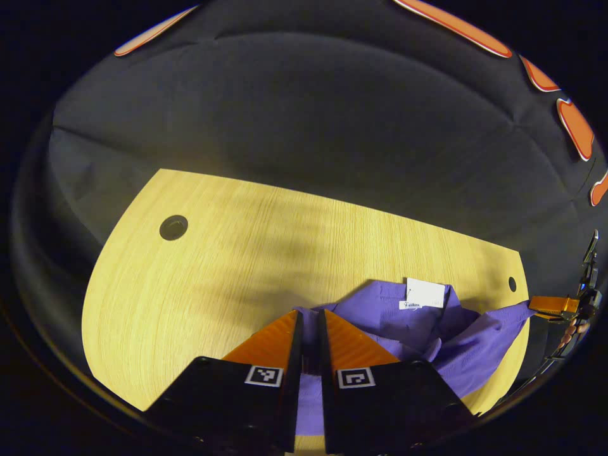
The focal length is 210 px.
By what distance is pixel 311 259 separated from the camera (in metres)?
0.34

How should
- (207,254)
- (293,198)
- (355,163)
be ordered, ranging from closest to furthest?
(355,163) < (207,254) < (293,198)

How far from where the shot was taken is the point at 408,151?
0.21m

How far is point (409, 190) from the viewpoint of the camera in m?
0.29

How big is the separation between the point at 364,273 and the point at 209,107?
0.38 m

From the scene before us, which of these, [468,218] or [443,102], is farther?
[468,218]

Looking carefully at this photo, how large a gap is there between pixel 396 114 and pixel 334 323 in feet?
0.76

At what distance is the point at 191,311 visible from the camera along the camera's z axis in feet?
0.83

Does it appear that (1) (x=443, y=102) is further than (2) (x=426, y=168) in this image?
No

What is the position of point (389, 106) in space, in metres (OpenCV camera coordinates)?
(0.086, -0.145, 0.163)

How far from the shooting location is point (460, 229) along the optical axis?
0.36m

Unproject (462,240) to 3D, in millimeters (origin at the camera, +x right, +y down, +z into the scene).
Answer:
(413, 36, 411)

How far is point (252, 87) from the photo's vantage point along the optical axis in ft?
0.56

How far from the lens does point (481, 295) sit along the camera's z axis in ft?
1.07

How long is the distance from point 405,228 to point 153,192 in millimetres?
571

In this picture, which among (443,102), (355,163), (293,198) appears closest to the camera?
(443,102)

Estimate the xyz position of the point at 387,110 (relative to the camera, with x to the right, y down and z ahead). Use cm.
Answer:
(8.6, -14.3, 16.8)

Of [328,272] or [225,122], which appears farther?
[328,272]

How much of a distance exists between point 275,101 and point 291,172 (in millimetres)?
140

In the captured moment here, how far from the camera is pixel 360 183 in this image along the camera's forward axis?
0.30m

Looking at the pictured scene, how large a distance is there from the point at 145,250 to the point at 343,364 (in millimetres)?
389

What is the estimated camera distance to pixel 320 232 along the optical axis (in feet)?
1.21

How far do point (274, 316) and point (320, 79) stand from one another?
13.64 inches
